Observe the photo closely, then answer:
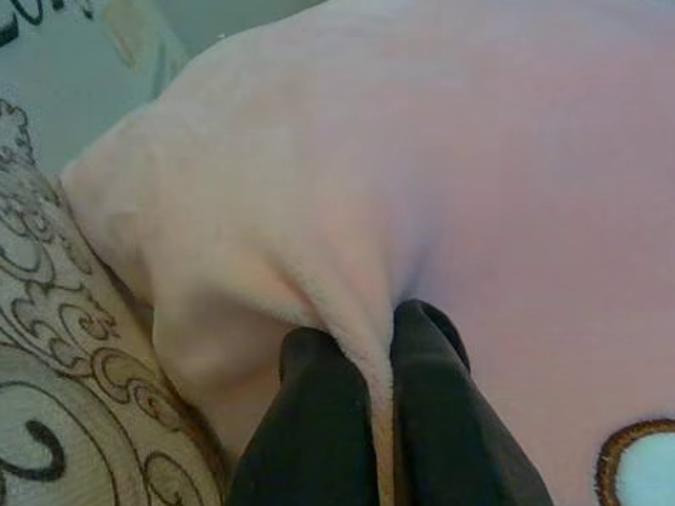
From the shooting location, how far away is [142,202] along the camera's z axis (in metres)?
0.154

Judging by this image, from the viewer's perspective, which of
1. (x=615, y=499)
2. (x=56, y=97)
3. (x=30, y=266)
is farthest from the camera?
(x=56, y=97)

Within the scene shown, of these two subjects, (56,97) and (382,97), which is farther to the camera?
(56,97)

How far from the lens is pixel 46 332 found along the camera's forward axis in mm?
139

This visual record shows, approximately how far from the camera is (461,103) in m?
0.133

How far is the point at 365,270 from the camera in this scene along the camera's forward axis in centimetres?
9.0

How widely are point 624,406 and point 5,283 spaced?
0.141m

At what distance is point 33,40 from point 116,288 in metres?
0.160

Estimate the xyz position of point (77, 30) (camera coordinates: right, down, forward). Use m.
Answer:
(-0.154, -0.131, 0.345)

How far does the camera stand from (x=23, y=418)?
4.28 inches

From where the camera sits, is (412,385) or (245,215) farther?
(245,215)

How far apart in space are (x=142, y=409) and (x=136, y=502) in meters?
0.029

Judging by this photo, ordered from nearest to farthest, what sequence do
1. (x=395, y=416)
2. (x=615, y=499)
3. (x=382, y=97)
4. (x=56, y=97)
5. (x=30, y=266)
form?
(x=395, y=416), (x=615, y=499), (x=382, y=97), (x=30, y=266), (x=56, y=97)

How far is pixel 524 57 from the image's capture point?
0.138m

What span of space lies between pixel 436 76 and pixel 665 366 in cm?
7.9

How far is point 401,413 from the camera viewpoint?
2.71 inches

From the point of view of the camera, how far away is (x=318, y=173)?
4.21 inches

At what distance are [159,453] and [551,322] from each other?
9.2cm

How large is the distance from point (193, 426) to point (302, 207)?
0.081 metres

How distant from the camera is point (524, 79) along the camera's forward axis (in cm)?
13.5

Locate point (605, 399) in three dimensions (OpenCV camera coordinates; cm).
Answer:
(4.9, 2.7, 10.7)

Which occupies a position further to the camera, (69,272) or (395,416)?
(69,272)

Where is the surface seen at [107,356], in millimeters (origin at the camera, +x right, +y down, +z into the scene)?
(-61, 28, 150)
